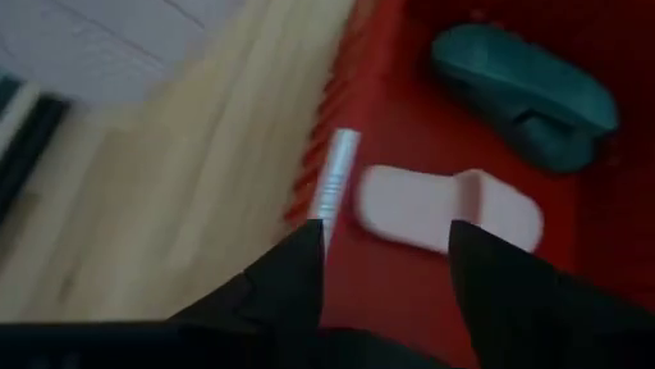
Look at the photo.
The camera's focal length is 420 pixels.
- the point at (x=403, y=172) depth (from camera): 47.0 centimetres
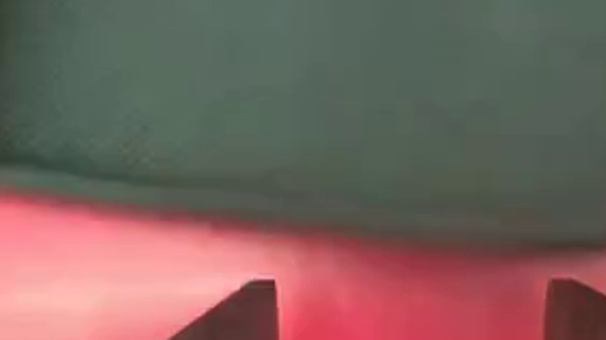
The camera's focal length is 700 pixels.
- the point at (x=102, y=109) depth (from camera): 12.6 centimetres
